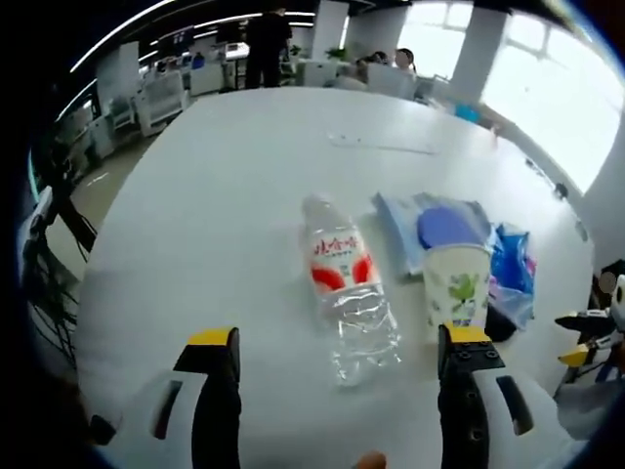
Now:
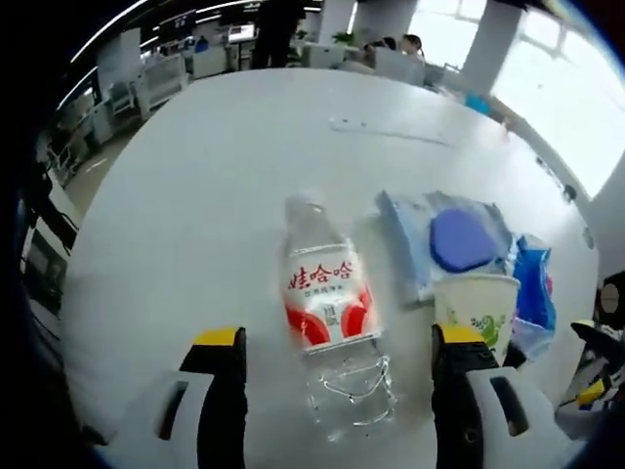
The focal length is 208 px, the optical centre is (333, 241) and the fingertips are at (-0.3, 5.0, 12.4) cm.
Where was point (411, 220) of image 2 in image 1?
[401, 216]
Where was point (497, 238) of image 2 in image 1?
[479, 230]
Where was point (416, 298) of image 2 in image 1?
[408, 272]
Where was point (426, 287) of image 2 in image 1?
[416, 266]
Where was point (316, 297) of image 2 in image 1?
[334, 258]
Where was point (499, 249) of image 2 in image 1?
[481, 238]
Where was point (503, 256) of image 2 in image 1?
[483, 241]
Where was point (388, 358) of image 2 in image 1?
[389, 316]
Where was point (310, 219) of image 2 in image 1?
[323, 211]
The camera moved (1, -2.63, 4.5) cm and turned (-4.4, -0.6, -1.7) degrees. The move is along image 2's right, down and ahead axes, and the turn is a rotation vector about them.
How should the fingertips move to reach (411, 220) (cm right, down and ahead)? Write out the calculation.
In image 1: (401, 216)
Lens distortion: small
Without the rotation = (401, 216) rotated by (4.4, 0.6, 1.7) degrees = (405, 202)
Shift in y = 202 - 220 = -18 px
Pixels from centre = 202 - 241 = -39 px
Depth = (focal length * move down - pixels from centre * move ahead) / shift = (208 * (-2.63) - (-39) * 4.5) / (-18) = (-547.04 - (-175.5)) / (-18) = -371.54 / (-18) = 20.6 cm
Right of the camera: about 8.2 cm
Down from the camera: about -2.2 cm
From the fingertips = (right, down, depth) - fingertips = (8.2, -2.2, 20.6) - (-0.3, 5.0, 12.4) = (8.5, -7.2, 8.2) cm
Between the fingers? no
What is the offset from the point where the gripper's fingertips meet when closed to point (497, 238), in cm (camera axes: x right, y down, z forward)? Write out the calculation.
In image 1: (479, 230)
Lens distortion: large, but it mostly cancels out here
Without the rotation = (479, 230) rotated by (4.4, 0.6, 1.7) degrees = (484, 218)
Shift in y = 218 - 238 = -20 px
Pixels from centre = 218 - 241 = -23 px
Depth = (focal length * move down - pixels from centre * move ahead) / shift = (208 * (-2.63) - (-23) * 4.5) / (-20) = (-547.04 - (-103.5)) / (-20) = -443.54 / (-20) = 22.2 cm
Right of the camera: about 22.9 cm
Down from the camera: about -0.3 cm
From the fingertips = (right, down, depth) - fingertips = (22.9, -0.3, 22.2) - (-0.3, 5.0, 12.4) = (23.2, -5.3, 9.8) cm
Between the fingers? no
